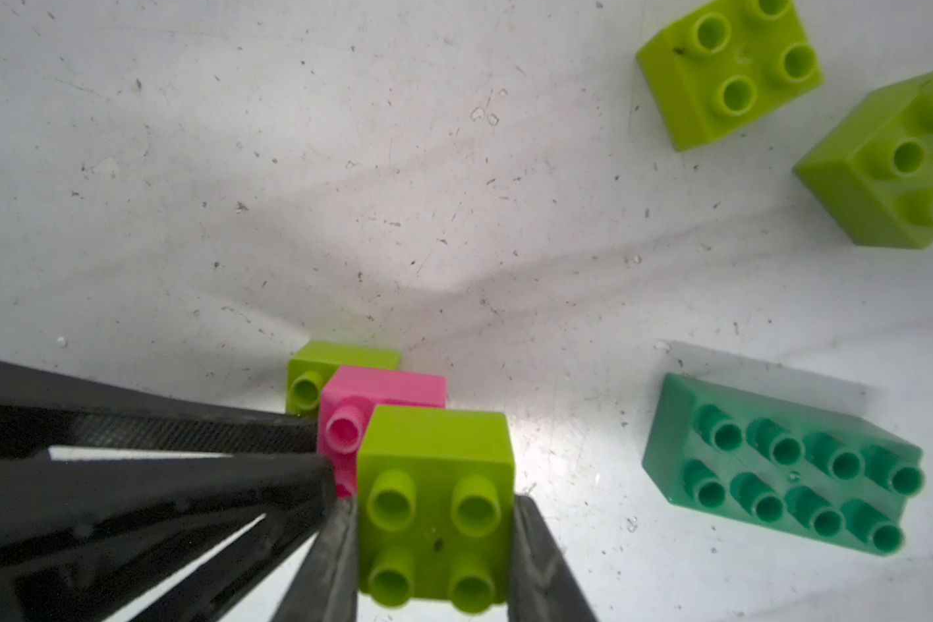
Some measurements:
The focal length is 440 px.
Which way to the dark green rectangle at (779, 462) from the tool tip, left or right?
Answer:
Right.
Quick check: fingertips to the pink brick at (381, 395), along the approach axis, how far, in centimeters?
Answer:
2.5 cm.
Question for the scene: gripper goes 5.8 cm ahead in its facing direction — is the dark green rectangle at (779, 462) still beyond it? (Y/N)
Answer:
N.
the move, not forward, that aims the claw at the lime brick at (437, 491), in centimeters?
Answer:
Left 0.1 cm, then up 1.2 cm.
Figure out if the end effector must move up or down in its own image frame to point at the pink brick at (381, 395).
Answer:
Up.
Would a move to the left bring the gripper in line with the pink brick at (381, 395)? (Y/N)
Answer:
Y.
